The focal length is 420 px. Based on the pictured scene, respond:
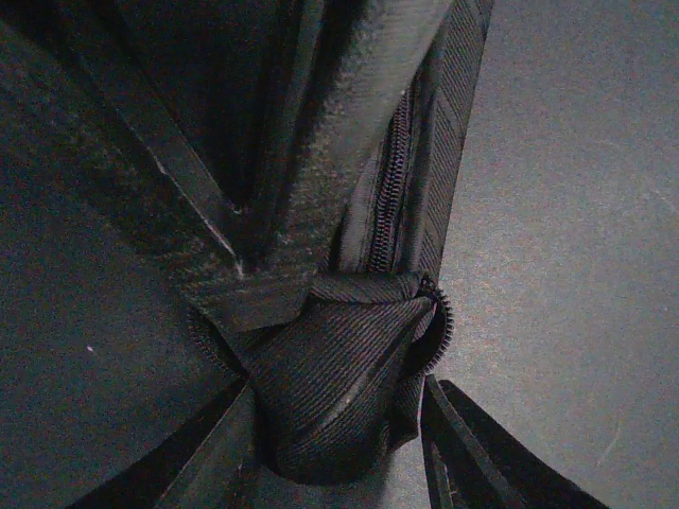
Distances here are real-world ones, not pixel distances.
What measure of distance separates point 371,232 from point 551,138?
64 millimetres

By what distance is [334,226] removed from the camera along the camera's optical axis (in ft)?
0.21

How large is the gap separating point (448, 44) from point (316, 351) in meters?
0.08

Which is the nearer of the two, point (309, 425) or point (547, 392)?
point (309, 425)

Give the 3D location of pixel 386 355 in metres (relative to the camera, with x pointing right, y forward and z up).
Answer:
(0.009, 0.082, -0.019)

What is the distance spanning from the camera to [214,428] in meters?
0.07

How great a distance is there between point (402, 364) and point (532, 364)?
0.149ft

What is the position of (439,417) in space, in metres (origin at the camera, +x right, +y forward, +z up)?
(0.021, 0.086, -0.033)

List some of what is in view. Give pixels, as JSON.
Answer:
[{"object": "dark tie", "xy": [318, 366]}]

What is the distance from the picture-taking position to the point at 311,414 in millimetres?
80

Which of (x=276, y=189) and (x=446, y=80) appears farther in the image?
(x=446, y=80)

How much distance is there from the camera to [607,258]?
11.7 cm

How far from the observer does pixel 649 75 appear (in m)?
0.12

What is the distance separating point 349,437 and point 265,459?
0.077 ft

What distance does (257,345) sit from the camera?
0.275ft

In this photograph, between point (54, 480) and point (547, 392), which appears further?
point (547, 392)

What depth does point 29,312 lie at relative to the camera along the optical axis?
0.299ft

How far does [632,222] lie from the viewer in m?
0.12
